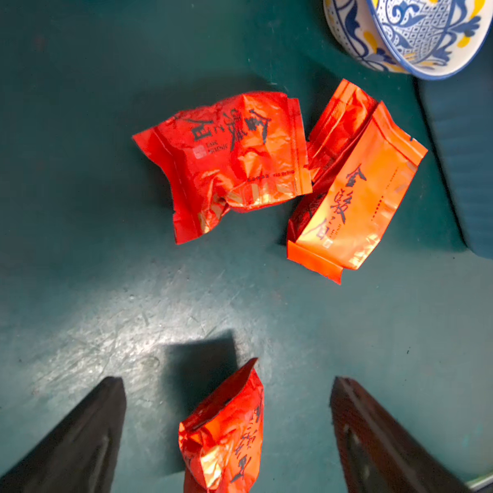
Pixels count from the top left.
> Of the gripper's left or right sides in the wrist camera view, which one has the orange sachet at <338, 223>?
right
> Should a planner that only sees the right half of the picture be able to grasp the orange sachet at <338, 223>?
yes
